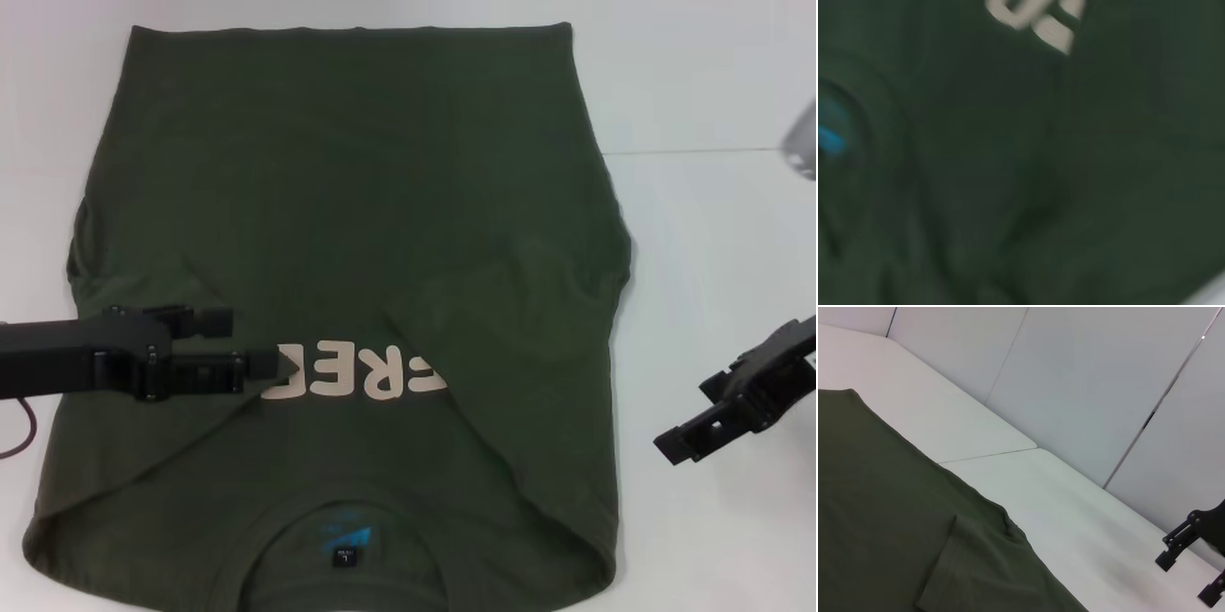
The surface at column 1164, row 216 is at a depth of 317 millimeters.
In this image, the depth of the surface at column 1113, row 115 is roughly 340 millimeters.
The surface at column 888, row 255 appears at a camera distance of 345 millimeters.
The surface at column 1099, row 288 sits 315 millimeters from the camera.
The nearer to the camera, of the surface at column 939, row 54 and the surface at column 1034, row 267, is the surface at column 1034, row 267.
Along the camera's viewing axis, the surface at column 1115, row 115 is 340 millimeters out.
